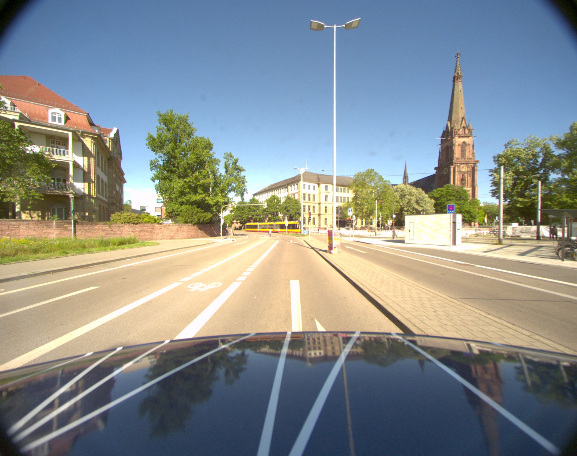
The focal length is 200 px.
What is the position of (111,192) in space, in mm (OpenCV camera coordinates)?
(-34924, -7505, 39736)

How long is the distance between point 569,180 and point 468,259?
145 ft

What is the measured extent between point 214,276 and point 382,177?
222 feet

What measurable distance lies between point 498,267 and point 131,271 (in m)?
15.9

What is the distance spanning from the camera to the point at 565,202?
113 feet

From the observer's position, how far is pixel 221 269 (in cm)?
851

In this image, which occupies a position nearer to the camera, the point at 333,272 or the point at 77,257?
the point at 333,272

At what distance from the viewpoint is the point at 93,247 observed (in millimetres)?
14527

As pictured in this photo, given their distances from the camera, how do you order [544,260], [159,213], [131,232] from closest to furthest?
1. [544,260]
2. [131,232]
3. [159,213]

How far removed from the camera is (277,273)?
7.64 m

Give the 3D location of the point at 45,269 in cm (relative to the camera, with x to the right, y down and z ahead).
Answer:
(-1034, 167, 858)

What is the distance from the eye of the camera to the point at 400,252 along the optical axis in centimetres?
1427

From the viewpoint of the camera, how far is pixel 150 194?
251ft

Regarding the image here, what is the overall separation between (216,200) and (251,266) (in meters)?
25.7

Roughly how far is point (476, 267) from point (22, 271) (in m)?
19.0

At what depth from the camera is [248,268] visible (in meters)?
8.77

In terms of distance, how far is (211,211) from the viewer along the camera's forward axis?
33266 mm

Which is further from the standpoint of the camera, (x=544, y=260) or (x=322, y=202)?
(x=322, y=202)

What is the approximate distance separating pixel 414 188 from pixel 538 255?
60418 mm

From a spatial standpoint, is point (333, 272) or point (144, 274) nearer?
point (333, 272)

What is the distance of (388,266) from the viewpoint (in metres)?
8.61

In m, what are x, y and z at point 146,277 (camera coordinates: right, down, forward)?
(-5.24, 1.74, 7.40)

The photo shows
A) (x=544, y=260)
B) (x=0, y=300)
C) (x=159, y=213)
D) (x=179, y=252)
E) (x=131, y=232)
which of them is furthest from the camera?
(x=159, y=213)
